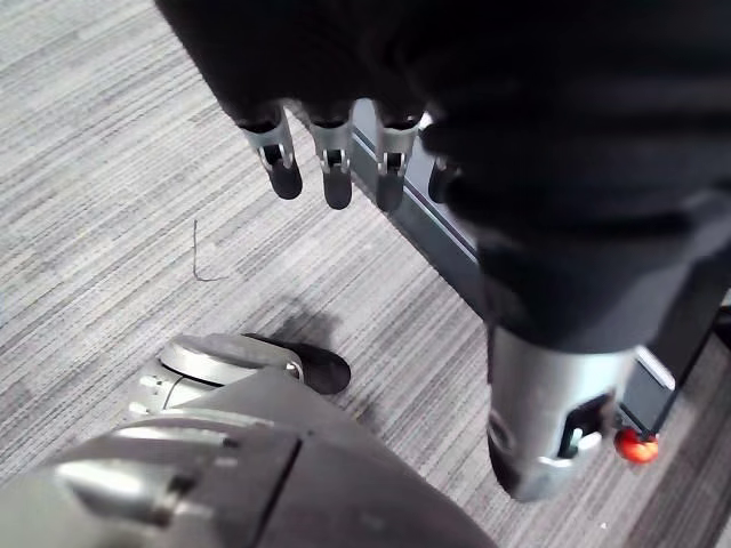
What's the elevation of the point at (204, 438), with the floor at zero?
It's 40.1 cm up.
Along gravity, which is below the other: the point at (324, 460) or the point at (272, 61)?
It's the point at (324, 460).
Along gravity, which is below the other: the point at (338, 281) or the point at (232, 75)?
It's the point at (338, 281).
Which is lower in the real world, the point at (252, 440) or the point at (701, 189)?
It's the point at (252, 440).
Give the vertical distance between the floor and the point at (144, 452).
It's 40.9 cm up.
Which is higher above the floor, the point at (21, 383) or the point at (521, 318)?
It's the point at (521, 318).
